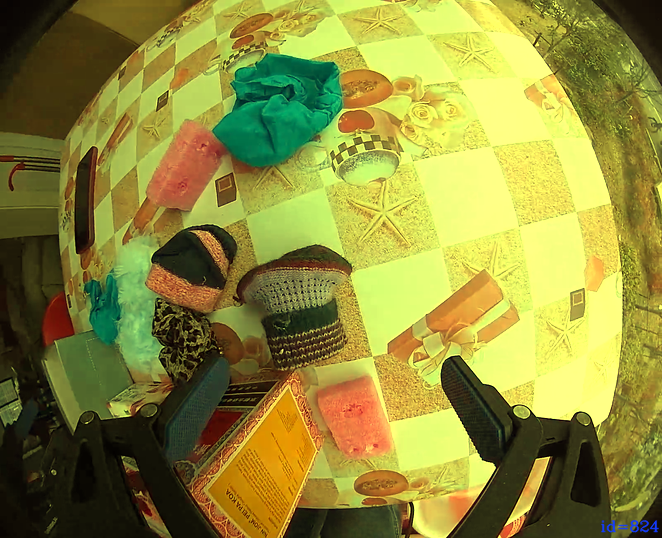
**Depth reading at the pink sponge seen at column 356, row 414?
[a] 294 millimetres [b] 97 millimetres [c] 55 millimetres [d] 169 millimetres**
d

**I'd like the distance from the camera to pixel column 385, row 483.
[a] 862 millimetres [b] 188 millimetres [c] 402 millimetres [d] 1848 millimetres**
b

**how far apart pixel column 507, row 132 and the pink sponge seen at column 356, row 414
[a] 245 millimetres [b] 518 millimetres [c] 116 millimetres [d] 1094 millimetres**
a

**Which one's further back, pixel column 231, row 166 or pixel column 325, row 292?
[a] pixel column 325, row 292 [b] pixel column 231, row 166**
b

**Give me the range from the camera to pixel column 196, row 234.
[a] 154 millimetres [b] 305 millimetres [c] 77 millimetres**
a

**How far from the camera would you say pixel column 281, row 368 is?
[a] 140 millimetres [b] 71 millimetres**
a

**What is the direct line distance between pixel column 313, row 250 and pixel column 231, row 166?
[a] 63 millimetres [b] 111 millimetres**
b

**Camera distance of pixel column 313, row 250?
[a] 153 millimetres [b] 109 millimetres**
a

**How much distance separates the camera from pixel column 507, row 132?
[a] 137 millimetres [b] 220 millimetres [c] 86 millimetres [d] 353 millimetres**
a

